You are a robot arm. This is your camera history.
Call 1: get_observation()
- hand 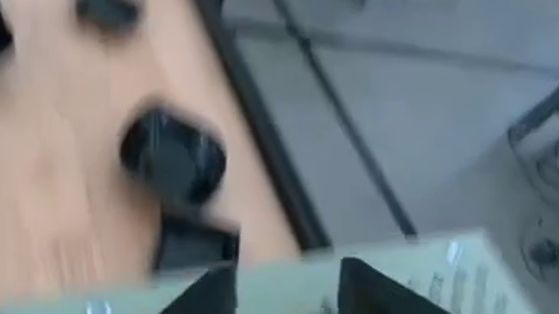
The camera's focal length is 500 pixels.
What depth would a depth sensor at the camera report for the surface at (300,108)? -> Approximately 2.03 m.
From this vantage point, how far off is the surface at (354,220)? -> About 1.74 m.
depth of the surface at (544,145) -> Estimated at 2.76 m.
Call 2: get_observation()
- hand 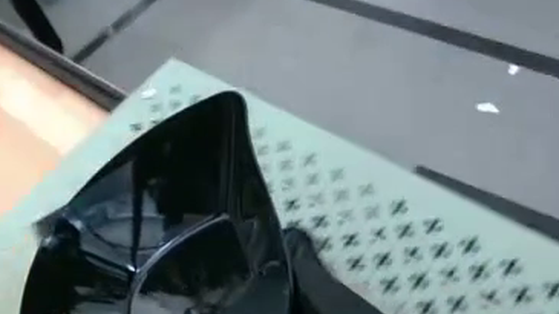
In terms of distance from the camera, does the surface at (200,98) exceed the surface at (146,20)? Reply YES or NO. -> NO.
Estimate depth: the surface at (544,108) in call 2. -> I'd say 1.46 m.
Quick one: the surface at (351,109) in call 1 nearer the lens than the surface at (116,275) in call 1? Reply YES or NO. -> NO.
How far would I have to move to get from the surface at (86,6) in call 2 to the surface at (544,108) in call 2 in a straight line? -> About 1.87 m apart.
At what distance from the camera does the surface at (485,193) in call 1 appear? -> Roughly 2.22 m from the viewpoint.
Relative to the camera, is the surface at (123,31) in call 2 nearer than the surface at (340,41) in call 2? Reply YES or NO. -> NO.
